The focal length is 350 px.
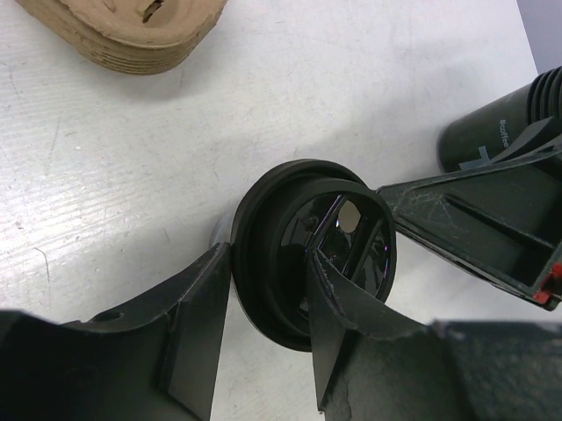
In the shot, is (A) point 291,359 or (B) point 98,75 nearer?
(B) point 98,75

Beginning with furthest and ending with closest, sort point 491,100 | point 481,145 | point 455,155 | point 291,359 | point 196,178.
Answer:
point 491,100 → point 455,155 → point 481,145 → point 291,359 → point 196,178

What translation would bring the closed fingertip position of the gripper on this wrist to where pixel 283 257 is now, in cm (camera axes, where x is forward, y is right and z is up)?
(-0.5, 0.7, -0.1)

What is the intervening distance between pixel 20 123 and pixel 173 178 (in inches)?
3.49

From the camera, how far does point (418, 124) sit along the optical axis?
0.329 metres

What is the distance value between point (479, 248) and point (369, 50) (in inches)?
8.73

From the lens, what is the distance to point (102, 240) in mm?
208

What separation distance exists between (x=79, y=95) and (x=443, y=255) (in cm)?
23.1

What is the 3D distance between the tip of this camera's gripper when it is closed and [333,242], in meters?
0.030

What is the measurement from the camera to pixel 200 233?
0.234 m

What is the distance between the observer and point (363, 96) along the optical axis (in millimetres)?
303

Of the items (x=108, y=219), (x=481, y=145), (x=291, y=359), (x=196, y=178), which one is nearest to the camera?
(x=108, y=219)

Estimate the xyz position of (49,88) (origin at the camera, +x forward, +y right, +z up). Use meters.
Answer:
(0.201, -0.135, 0.074)

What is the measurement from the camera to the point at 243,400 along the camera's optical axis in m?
0.238

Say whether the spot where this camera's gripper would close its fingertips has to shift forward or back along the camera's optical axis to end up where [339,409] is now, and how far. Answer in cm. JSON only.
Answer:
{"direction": "back", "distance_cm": 7.5}

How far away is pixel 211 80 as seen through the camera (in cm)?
24.4

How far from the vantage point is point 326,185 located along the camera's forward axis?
5.75 inches

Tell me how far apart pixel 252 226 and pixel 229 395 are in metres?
0.148

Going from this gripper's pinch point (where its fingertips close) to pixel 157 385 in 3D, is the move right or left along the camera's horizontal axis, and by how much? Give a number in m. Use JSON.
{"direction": "left", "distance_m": 0.018}

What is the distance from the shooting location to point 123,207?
0.214 metres

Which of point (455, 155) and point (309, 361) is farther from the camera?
point (455, 155)

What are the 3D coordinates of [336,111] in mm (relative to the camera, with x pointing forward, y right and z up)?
(289, 48, 86)

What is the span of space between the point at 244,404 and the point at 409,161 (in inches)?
9.72

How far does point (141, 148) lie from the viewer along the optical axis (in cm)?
22.1

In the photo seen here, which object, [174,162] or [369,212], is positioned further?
[174,162]

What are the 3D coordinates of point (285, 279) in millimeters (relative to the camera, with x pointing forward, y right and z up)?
(145, 3, -27)

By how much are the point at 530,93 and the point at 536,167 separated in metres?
0.129
